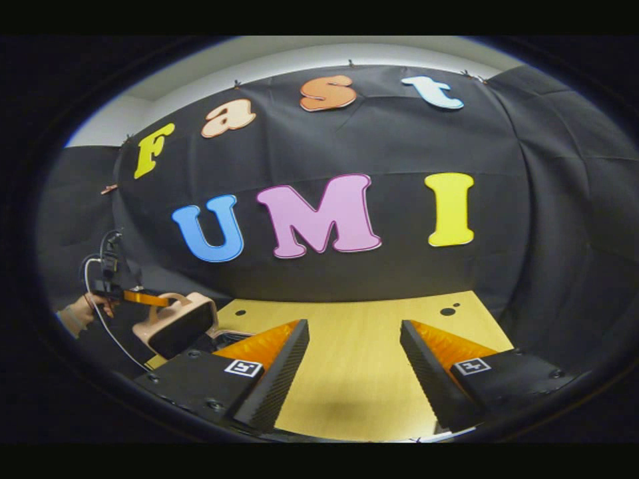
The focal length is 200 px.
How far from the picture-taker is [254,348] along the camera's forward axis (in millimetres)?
96

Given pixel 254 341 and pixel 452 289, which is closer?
pixel 254 341

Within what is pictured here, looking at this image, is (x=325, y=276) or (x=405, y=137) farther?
(x=325, y=276)

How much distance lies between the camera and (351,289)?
74.9 cm

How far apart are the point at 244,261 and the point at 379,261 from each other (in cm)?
53.8

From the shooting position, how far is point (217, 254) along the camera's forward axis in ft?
2.64

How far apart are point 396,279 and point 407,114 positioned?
26.19 inches

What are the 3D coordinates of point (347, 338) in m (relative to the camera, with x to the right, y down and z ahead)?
(0.083, 0.363, 0.578)

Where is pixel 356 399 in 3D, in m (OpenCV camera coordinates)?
(0.070, 0.435, 0.322)

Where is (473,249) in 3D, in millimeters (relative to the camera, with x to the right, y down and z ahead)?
(553, 27, 569)

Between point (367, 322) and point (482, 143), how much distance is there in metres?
0.84

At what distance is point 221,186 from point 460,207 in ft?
2.79

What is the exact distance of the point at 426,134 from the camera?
0.47m

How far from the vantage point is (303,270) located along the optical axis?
29.71 inches

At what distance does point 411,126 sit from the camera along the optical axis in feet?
1.55

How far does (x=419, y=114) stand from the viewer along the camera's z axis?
444mm

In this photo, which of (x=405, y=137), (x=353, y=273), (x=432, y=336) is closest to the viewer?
(x=432, y=336)

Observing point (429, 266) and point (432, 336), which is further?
point (429, 266)

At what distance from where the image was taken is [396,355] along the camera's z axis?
453mm

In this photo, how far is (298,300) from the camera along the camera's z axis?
832 mm

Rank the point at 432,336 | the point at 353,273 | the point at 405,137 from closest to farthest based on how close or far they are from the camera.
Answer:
the point at 432,336 → the point at 405,137 → the point at 353,273

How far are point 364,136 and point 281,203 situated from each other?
0.36 metres

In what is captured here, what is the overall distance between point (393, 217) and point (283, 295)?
1.873ft
